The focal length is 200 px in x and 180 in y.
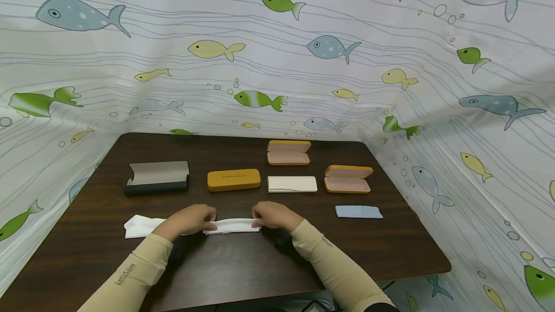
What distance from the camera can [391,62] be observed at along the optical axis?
61.8cm

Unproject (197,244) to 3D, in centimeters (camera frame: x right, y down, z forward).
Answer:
(-20.5, 24.0, 48.8)

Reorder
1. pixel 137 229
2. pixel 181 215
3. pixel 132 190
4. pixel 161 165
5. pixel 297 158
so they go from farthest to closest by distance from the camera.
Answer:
pixel 297 158 → pixel 161 165 → pixel 132 190 → pixel 137 229 → pixel 181 215

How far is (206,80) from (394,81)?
1.996ft

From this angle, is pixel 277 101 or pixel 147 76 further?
pixel 277 101

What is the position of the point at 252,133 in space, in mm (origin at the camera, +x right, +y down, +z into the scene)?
(-115, -96, 793)

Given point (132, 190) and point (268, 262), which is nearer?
point (268, 262)

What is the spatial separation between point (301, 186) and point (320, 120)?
0.966ft

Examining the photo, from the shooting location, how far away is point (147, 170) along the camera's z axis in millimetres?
617

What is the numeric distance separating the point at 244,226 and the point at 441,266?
544 mm

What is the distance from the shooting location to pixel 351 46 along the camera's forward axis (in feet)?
1.873

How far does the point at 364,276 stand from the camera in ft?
1.361

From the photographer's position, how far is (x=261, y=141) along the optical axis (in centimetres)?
83.0

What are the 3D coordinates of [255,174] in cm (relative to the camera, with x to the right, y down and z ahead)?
(-8.3, 6.7, 65.6)

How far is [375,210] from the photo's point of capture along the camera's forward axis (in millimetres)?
644

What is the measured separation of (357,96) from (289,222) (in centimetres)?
50.4

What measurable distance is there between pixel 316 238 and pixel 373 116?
0.578 meters

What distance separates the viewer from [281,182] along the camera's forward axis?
644mm

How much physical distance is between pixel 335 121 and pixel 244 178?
41.2cm

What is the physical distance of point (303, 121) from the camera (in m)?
0.764

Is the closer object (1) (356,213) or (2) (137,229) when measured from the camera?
(2) (137,229)

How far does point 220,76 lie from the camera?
609mm

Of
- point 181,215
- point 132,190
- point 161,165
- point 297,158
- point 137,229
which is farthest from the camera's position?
point 297,158
